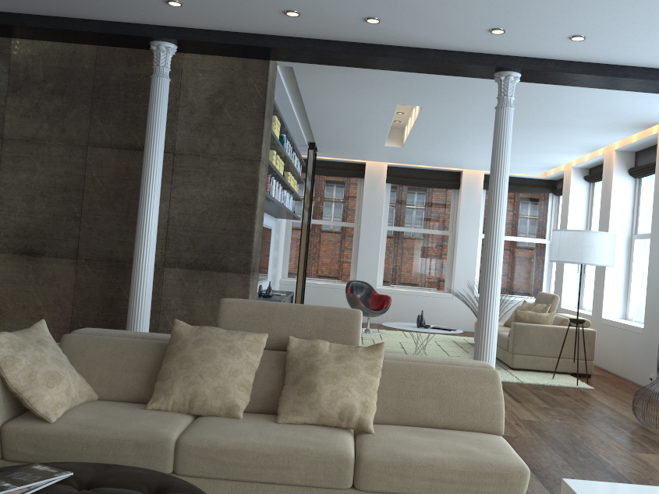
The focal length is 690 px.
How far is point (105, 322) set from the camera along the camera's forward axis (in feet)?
20.2

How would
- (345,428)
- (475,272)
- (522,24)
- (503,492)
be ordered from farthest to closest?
(475,272), (522,24), (345,428), (503,492)

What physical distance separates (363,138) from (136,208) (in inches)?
191

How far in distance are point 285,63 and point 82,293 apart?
2.80m

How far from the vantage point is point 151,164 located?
231 inches

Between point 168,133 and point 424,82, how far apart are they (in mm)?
2523

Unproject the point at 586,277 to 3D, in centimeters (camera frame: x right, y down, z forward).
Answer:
(417, 50, 1112)

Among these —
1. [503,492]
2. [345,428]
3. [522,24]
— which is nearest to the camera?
[503,492]

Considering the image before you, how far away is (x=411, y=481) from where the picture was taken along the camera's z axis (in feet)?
9.89

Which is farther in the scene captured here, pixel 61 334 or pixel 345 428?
pixel 61 334

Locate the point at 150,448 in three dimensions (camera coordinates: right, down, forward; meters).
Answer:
(-0.78, 0.88, 3.05)

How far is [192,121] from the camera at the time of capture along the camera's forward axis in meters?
6.16

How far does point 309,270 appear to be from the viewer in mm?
13237

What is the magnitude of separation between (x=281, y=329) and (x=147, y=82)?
3.37 meters

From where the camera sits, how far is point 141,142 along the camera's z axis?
20.2 ft

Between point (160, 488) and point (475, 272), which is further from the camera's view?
point (475, 272)

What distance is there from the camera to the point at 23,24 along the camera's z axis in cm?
578

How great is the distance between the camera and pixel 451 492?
9.87 feet

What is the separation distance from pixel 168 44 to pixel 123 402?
3.40 metres

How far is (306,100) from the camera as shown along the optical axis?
8097 mm

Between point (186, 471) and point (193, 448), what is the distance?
0.11m

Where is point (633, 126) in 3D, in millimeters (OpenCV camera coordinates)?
(3508, -1390, 7851)

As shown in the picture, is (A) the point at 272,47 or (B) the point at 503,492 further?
(A) the point at 272,47
